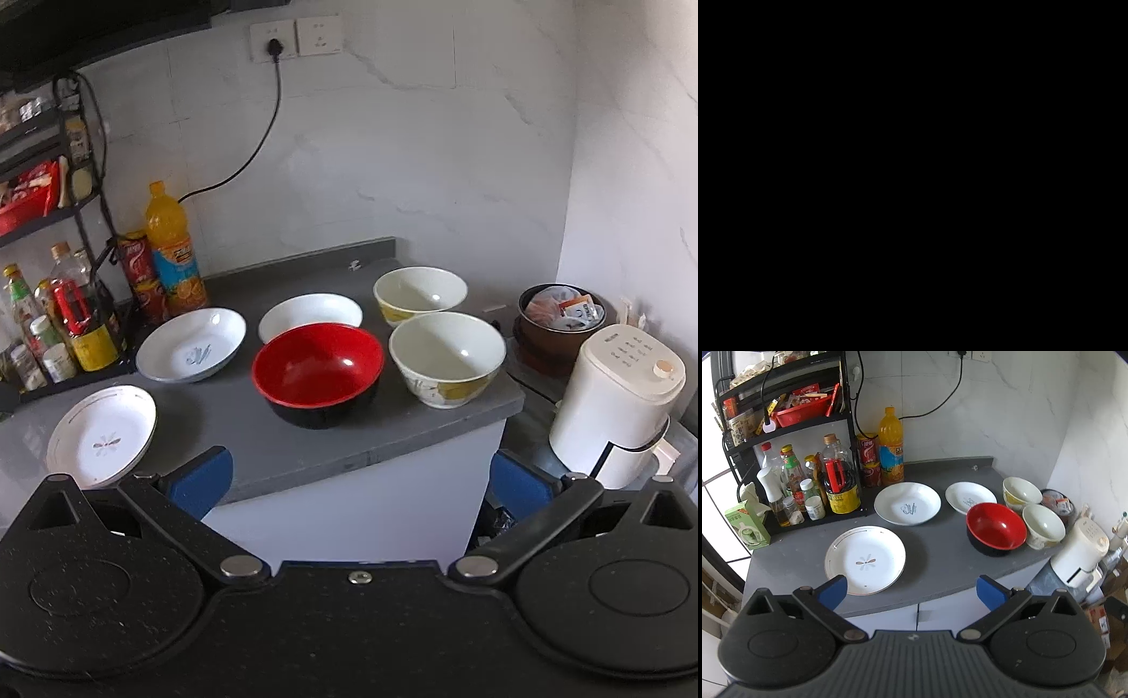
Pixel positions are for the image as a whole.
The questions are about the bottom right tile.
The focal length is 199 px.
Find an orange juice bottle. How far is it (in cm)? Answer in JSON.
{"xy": [891, 447], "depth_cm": 60.3}
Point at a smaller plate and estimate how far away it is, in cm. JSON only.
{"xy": [968, 496], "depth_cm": 68.0}
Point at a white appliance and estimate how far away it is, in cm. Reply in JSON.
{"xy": [1080, 554], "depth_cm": 58.4}
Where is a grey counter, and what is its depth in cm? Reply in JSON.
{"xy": [936, 559], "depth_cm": 50.7}
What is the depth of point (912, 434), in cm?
68.3
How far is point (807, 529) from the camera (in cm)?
57.8
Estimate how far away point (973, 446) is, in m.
0.780
